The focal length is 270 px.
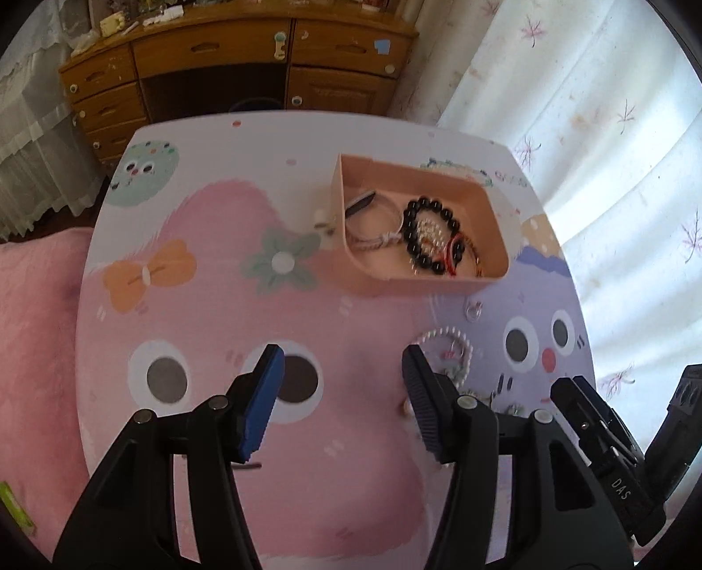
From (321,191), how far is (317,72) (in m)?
0.684

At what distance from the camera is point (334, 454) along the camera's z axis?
21.3 centimetres

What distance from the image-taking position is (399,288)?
0.851ft

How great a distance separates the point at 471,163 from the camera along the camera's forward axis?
16.05 inches

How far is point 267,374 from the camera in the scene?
93 millimetres

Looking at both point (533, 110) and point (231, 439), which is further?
point (533, 110)

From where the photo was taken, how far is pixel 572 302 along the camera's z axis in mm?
354

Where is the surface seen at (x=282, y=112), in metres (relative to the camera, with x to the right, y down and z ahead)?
(-0.108, -0.273, 0.358)

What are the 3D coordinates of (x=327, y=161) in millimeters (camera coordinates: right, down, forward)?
(-31, -164, 334)

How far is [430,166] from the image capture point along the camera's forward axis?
376 mm

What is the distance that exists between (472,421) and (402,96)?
0.992m

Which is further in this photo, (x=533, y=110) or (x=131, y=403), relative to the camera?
(x=533, y=110)

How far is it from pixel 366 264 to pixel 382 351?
91 mm

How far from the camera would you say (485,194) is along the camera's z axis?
1.011ft

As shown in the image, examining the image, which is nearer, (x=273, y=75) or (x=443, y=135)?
(x=443, y=135)

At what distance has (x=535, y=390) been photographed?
0.280 m

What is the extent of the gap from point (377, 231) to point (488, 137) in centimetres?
45.4
